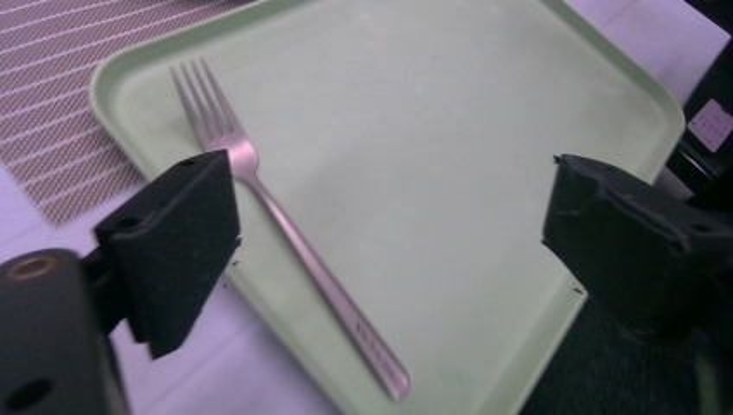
Query: Compute the depth of the fork @ (286, 225) in camera coordinates. [metres] Return JSON.
Result: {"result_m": 0.188}
Query: Can you measure the point at (310, 51) to the fork @ (286, 225)? [metres] Return JSON.
Result: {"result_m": 0.126}
Query: The point at (431, 97) and the point at (526, 108): distance? [metres] Return JSON.
Result: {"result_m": 0.080}
Query: Could you estimate how far the point at (135, 135) is from the camera? [metres] Return JSON.
Result: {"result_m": 0.188}
Query: Which has the lower depth value, the point at (109, 206) or the point at (526, 108)? Return JSON.
Result: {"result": "point at (109, 206)"}
Query: I want to know how far the point at (647, 166) is from the camera. [metres] Return JSON.
Result: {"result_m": 0.290}
Query: Tell me the distance from the viewpoint to the point at (500, 151). [metres] Return JSON.
Result: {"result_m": 0.254}
